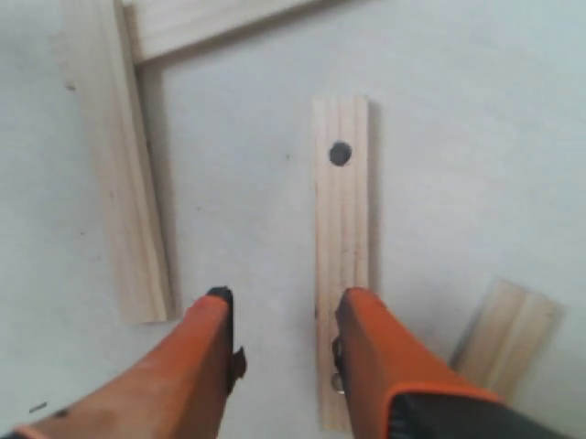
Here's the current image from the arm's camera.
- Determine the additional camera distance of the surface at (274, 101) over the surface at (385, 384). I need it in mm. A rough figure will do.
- 69 millimetres
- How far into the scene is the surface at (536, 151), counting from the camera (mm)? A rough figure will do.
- 139 millimetres
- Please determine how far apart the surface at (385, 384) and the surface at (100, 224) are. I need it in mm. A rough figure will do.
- 119 millimetres
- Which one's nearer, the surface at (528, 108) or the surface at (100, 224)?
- the surface at (528, 108)
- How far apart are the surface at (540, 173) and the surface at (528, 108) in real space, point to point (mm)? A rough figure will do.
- 20 millimetres
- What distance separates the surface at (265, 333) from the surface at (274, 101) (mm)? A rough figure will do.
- 79 millimetres
